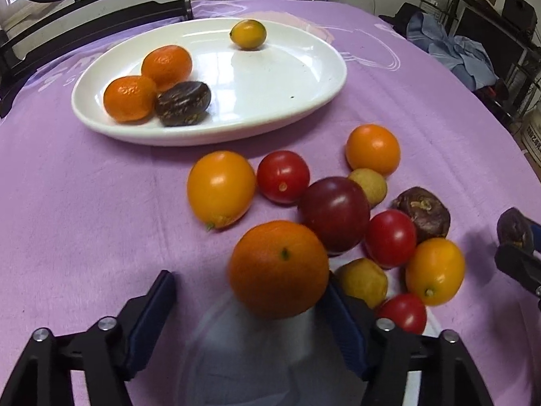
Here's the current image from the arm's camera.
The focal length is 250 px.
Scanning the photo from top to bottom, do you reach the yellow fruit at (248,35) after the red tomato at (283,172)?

no

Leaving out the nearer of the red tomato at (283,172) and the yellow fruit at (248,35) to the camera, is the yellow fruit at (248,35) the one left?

yes

